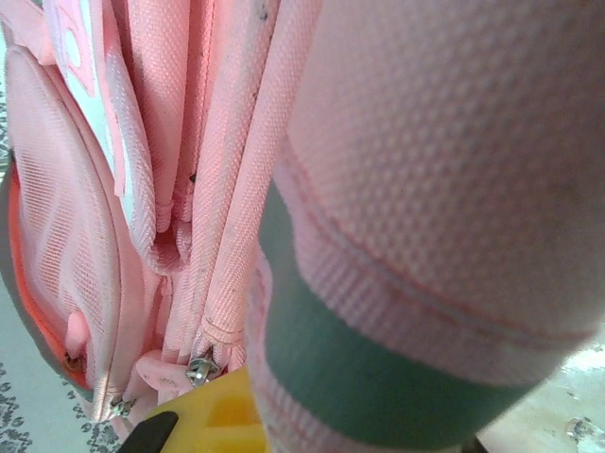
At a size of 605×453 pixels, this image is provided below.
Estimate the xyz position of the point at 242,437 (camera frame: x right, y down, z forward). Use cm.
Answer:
(-0.9, 3.3, 5.8)

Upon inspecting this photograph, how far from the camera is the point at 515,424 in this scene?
13.7 centimetres

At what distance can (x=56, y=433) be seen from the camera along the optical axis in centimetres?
59.3

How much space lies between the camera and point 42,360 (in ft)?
2.064

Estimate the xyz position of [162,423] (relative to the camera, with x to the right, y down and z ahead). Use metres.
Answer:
(-0.023, 0.032, 0.060)

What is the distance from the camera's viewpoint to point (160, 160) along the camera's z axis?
0.118 meters

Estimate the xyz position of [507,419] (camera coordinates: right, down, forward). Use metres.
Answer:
(0.078, 0.072, 0.140)

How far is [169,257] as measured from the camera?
131 mm

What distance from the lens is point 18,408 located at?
588 mm

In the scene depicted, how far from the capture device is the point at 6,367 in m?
0.603

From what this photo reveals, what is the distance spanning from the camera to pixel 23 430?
577mm

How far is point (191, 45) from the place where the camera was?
0.105 m
